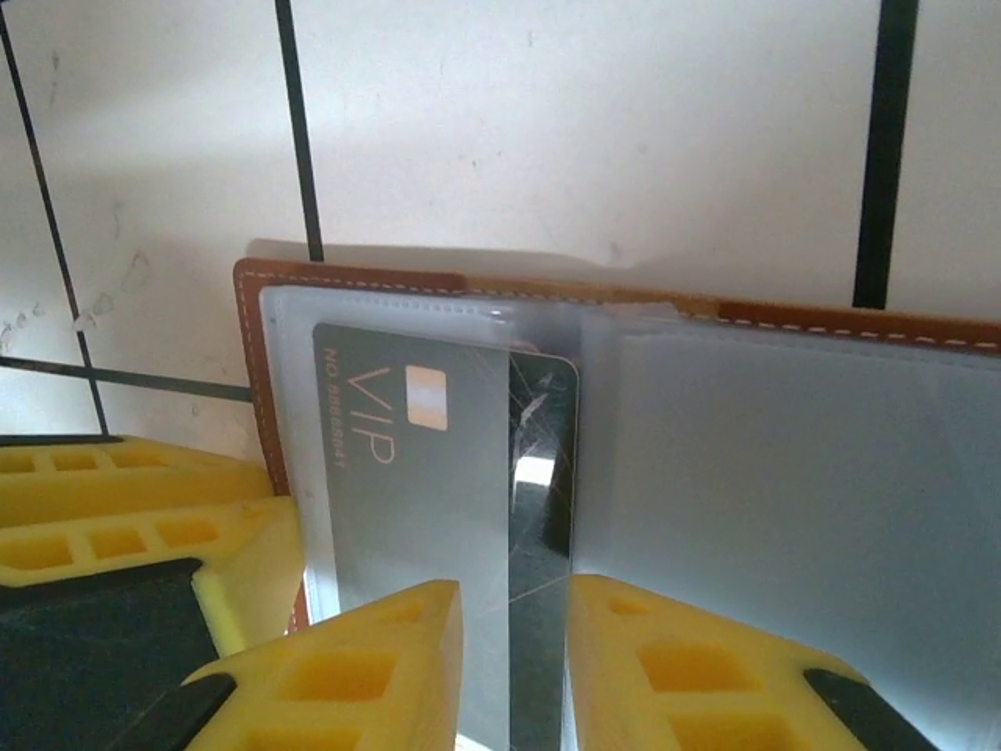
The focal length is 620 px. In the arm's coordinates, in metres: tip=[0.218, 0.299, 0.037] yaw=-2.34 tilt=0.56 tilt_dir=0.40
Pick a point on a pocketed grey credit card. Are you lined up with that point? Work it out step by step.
Pocketed grey credit card: pixel (449, 437)
Where the gripper would land: (559, 561)
Offset right in the image ~ -0.021 m
Offset up in the image ~ 0.020 m
Image right, in the arm's axes = (cos(yaw), sin(yaw)) = (cos(-2.34), sin(-2.34)) = (-0.696, -0.718)
Image up, in the arm's axes = (-sin(yaw), cos(yaw)) = (0.718, -0.696)
Move = offset right * image right + offset up * image up = -0.021 * (-0.696, -0.718) + 0.020 * (0.718, -0.696) = (0.029, 0.001) m
Goal = tip + move = (0.218, 0.299) + (0.029, 0.001) = (0.247, 0.300) m
Length of the move = sqrt(0.029**2 + 0.001**2) = 0.029 m
Lined up (within 0.02 m)? 0.029 >= 0.02, so no
